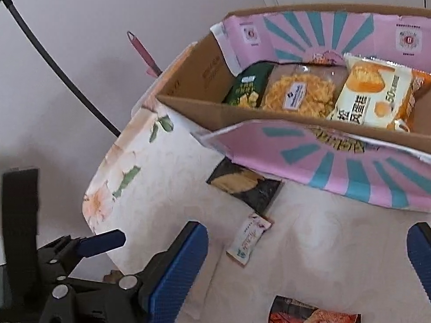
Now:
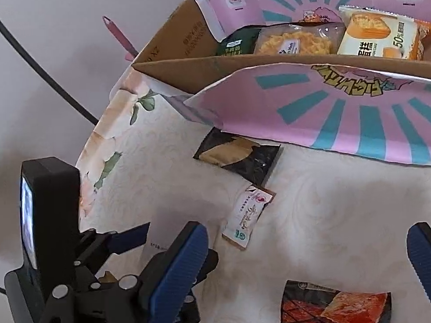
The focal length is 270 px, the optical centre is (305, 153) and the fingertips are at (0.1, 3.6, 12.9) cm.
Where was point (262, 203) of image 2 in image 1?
[262, 229]
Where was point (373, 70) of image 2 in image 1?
[355, 135]
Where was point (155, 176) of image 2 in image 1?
[170, 194]
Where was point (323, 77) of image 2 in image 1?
[315, 134]
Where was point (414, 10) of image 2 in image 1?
[412, 60]
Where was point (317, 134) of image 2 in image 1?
[312, 175]
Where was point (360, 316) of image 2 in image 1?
out of view
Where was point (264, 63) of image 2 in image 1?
[269, 118]
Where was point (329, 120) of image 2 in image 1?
[322, 166]
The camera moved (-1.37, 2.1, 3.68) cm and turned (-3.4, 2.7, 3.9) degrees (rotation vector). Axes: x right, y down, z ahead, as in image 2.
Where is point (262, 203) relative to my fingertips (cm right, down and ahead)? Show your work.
In image 1: (262, 229)
Lens distortion: too large to triangulate
Depth by eye: about 22.4 cm
Right of the camera = (x - centre x) * depth / focal length = (262 - 305) * 22.4 / 270 = -3.6 cm
Down from the camera = (y - centre y) * depth / focal length = (203 - 153) * 22.4 / 270 = 4.1 cm
From the fingertips = (right, down, depth) - fingertips = (-3.6, 4.1, 22.4) - (0.1, 3.6, 12.9) = (-3.7, 0.5, 9.5) cm
Between the fingers? no
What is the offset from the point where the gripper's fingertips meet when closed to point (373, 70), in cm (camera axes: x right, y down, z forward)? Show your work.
In image 1: (355, 135)
Lens distortion: too large to triangulate
Depth by eye: about 13.8 cm
Right of the camera: about 3.7 cm
Down from the camera: about -4.5 cm
From the fingertips = (right, down, depth) - fingertips = (3.7, -4.5, 13.8) - (0.1, 3.6, 12.9) = (3.6, -8.1, 0.9) cm
Between the fingers? no
